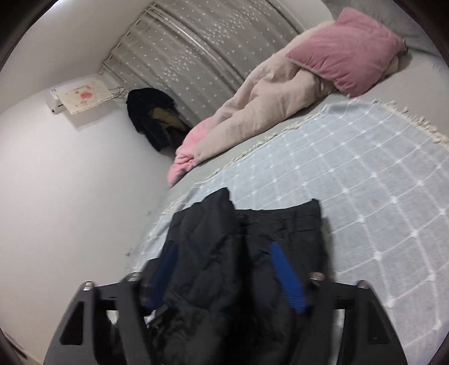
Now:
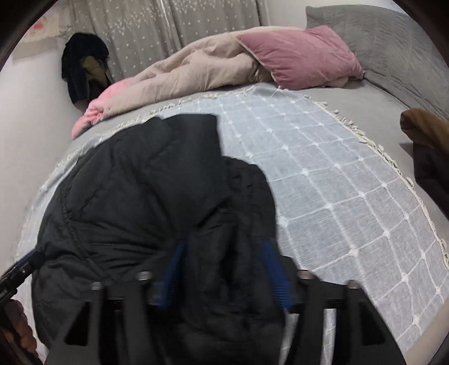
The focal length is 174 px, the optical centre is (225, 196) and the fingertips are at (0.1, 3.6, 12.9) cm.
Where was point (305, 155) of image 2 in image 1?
[392, 179]
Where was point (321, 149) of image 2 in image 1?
[404, 166]
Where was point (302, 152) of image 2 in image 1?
[389, 176]
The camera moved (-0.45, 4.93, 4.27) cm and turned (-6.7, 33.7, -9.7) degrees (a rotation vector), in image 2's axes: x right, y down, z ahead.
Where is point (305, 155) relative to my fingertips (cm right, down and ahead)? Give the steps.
In image 1: (392, 179)
Lens distortion: too large to triangulate
Depth ~ 27.1 cm
Right of the camera ~ 13.9 cm
Down from the camera ~ -7.0 cm
Offset = (right, down, depth) - fingertips = (13.9, -7.0, 27.1) - (0.1, 3.6, 12.9) = (13.8, -10.6, 14.2) cm
Is that point where the fingertips would close? no
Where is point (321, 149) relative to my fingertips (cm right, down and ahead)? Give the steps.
In image 1: (404, 166)
Lens distortion: too large to triangulate
Depth ~ 28.1 cm
Right of the camera ~ 18.0 cm
Down from the camera ~ -8.8 cm
Offset = (right, down, depth) - fingertips = (18.0, -8.8, 28.1) - (0.1, 3.6, 12.9) = (17.9, -12.4, 15.2) cm
Is that point where the fingertips would close? no
